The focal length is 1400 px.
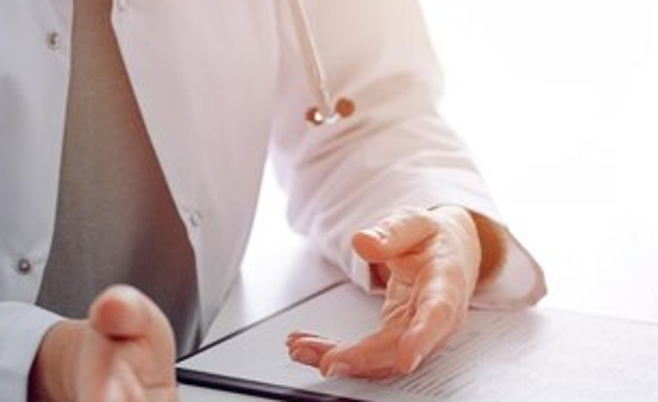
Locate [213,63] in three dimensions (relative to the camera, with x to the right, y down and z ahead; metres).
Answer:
(-0.09, -0.11, 1.16)

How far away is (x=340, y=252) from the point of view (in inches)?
44.6

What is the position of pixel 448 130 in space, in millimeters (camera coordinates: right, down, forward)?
(104, -61, 1215)

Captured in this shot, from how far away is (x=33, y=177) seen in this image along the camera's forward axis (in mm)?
1041

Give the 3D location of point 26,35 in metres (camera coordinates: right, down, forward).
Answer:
(-0.22, -0.12, 1.04)

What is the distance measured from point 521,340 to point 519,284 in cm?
8

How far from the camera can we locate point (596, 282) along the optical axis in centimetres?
111

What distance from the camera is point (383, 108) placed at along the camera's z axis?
3.99 feet

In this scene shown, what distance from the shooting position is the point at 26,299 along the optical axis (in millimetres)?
1043

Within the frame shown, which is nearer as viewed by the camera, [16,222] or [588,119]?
[16,222]

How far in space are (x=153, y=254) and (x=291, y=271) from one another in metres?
0.12

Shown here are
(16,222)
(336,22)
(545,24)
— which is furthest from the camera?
(545,24)

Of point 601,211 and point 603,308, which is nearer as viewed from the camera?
point 603,308

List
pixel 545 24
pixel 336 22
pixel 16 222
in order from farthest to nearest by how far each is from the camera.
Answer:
1. pixel 545 24
2. pixel 336 22
3. pixel 16 222

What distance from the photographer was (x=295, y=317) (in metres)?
1.01

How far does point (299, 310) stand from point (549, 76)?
3.93ft

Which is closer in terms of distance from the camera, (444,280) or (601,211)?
(444,280)

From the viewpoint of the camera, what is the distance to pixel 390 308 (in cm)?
95

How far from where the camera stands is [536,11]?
6.88ft

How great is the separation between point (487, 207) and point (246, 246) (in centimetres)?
25

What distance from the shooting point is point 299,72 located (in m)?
1.27

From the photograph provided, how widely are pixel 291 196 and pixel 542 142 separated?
990 mm

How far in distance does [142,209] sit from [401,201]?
23cm
